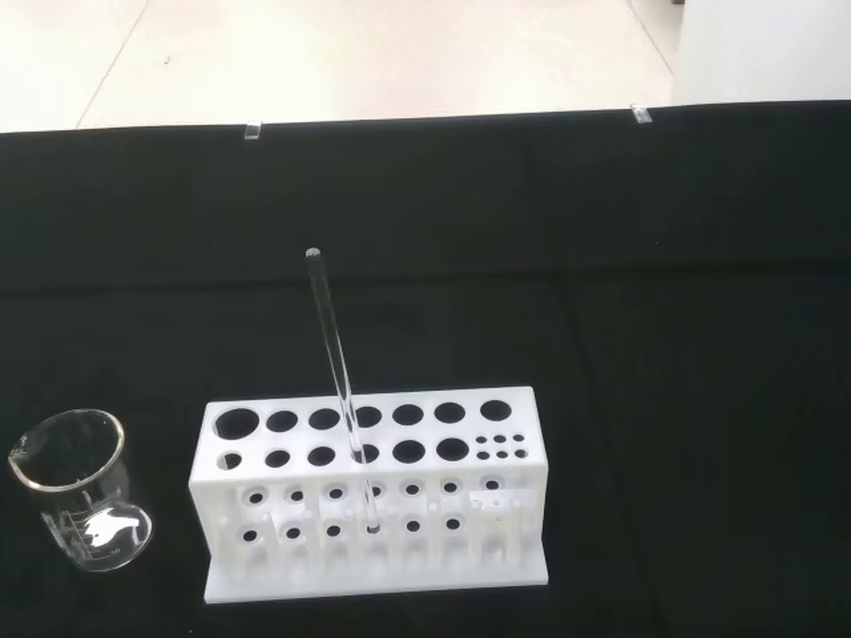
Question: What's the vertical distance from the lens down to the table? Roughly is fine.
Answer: 0.50 metres

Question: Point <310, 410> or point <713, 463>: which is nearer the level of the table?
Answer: Point <713, 463>

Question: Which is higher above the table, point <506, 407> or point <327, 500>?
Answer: Point <506, 407>

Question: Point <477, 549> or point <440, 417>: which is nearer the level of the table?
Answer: Point <477, 549>

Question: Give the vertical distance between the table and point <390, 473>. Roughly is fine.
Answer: 0.09 metres

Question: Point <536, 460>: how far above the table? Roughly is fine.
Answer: 0.09 metres

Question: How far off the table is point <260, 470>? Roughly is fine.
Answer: 0.09 metres

